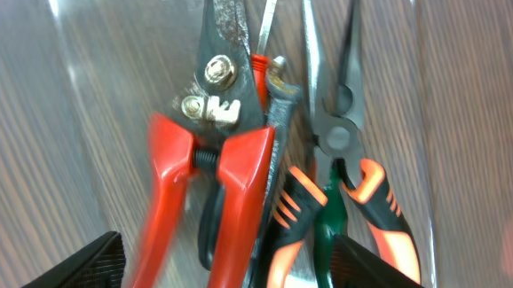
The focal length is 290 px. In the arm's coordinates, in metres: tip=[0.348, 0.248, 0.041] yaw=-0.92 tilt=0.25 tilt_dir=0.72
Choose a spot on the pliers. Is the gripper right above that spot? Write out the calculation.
Pliers: at (334, 146)
Where the gripper would land: (226, 236)
Gap right in the image ~ 0.042 m
Gap up in the image ~ 0.030 m
Image right, in the arm's axes = (cos(yaw), sin(yaw)) = (cos(-0.92), sin(-0.92)) = (0.606, -0.796)
Image up, in the arm's axes = (-sin(yaw), cos(yaw)) = (0.796, 0.606)
Move = gap right * image right + gap up * image up = 0.042 * (0.606, -0.796) + 0.030 * (0.796, 0.606) = (0.049, -0.015) m
Goal = tip + move = (0.348, 0.248) + (0.049, -0.015) = (0.397, 0.233) m
Length of the move = sqrt(0.049**2 + (-0.015)**2) = 0.051 m
Lined up (within 0.02 m)? 0.051 >= 0.02, so no
